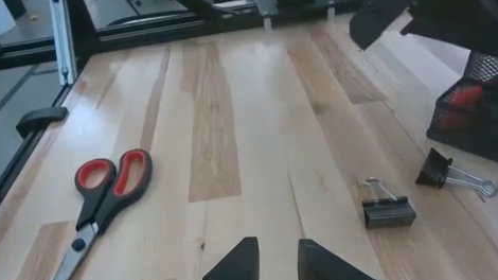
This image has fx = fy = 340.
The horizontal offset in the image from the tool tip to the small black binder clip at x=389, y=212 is 9.3 cm right.
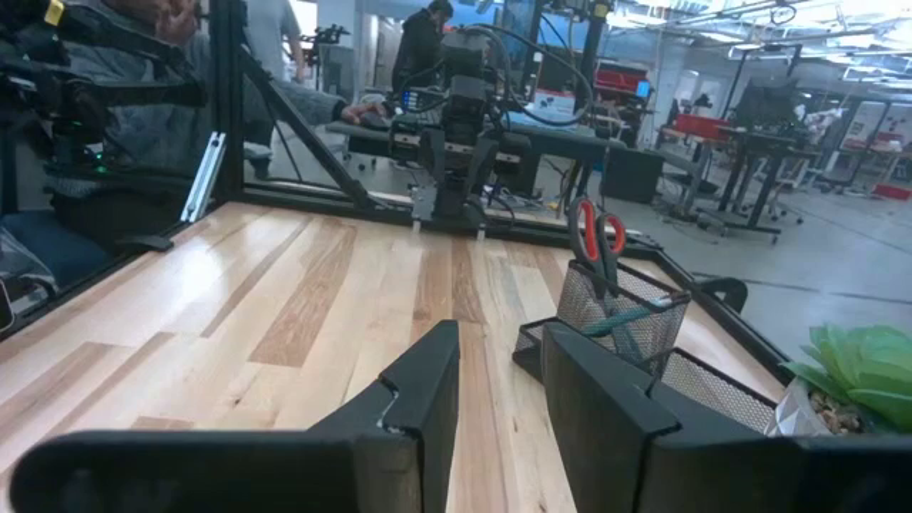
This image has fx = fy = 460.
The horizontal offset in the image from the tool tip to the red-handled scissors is 11.8 cm right.
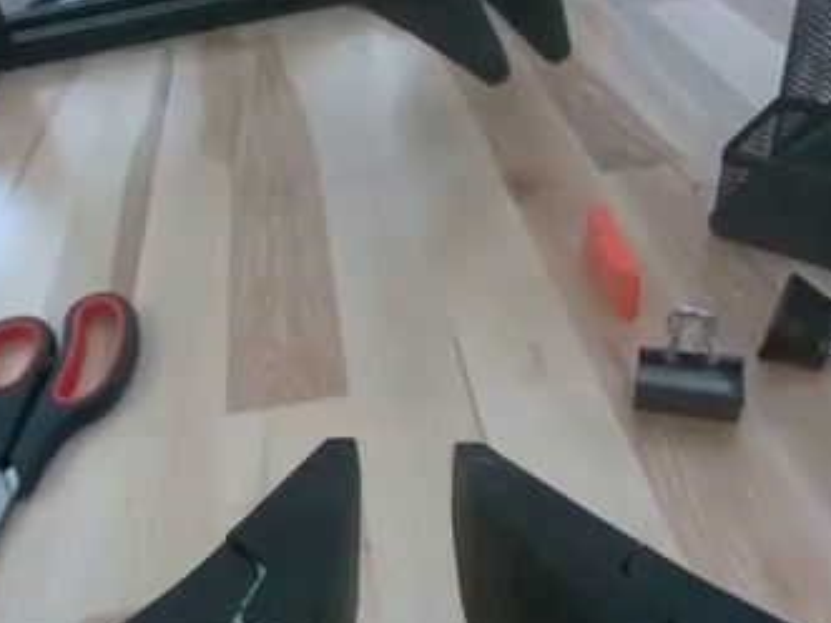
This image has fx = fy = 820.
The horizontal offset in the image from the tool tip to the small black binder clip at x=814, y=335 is 15.2 cm right.
